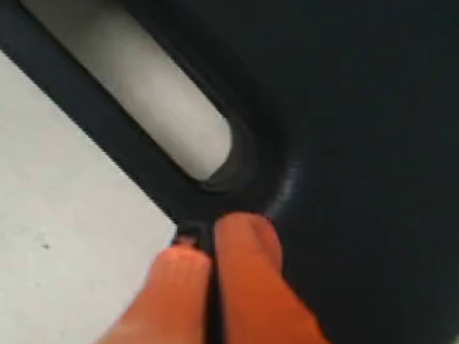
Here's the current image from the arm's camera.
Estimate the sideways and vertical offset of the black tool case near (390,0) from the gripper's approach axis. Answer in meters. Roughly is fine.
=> 0.06m right, then 0.03m up
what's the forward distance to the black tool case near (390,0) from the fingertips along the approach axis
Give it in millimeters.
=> 100mm
